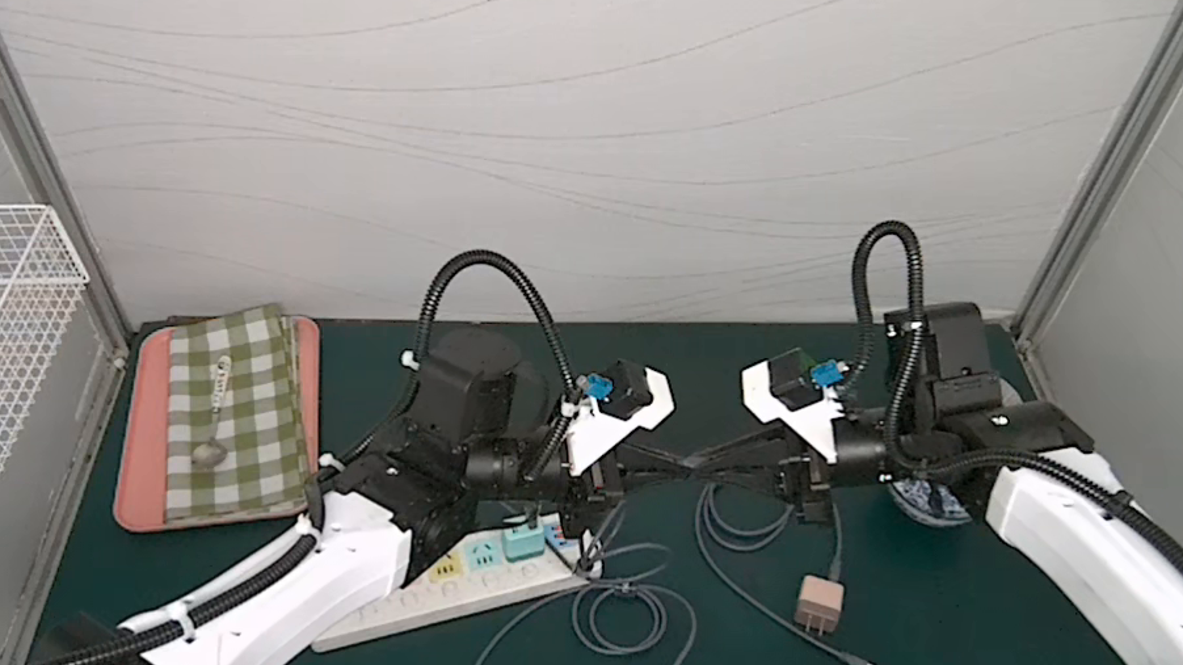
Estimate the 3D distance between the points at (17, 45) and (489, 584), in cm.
72.7
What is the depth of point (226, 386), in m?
1.159
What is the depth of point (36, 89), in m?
1.004
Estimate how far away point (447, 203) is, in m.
1.174
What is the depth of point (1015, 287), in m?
1.228
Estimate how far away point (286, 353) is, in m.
1.192
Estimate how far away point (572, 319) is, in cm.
123.0
